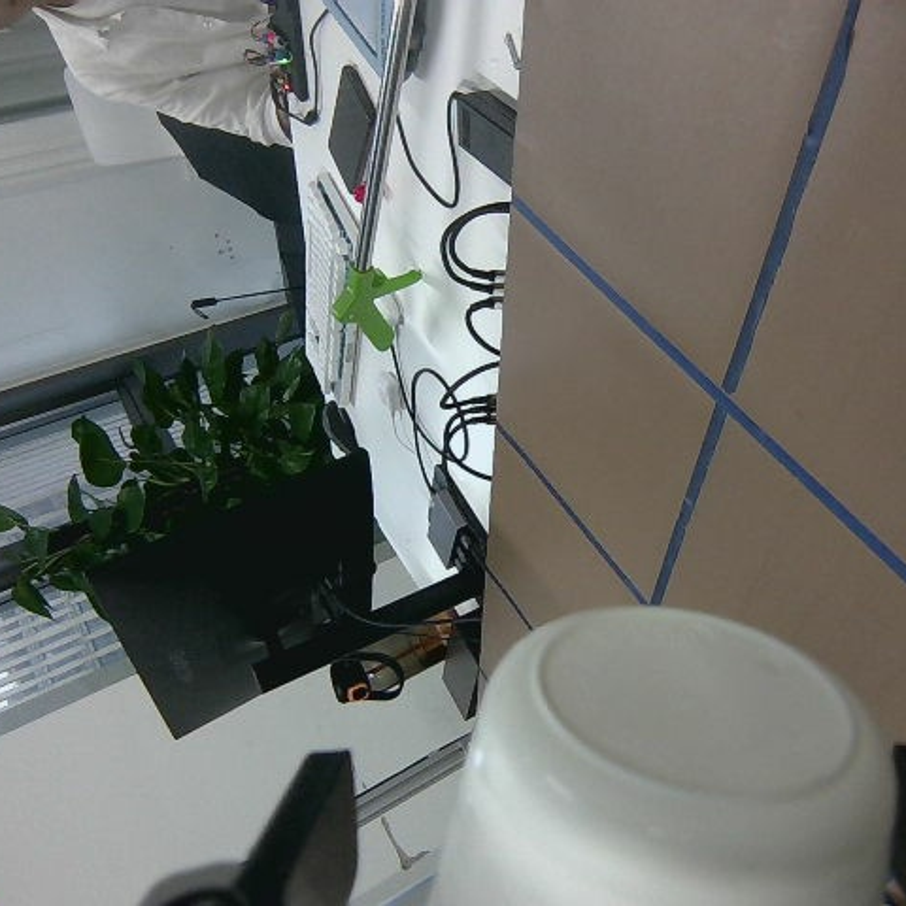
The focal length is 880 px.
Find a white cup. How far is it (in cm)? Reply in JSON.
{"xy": [663, 755], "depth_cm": 11.1}
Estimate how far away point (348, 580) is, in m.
1.163
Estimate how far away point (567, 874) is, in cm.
10.8
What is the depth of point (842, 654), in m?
0.523
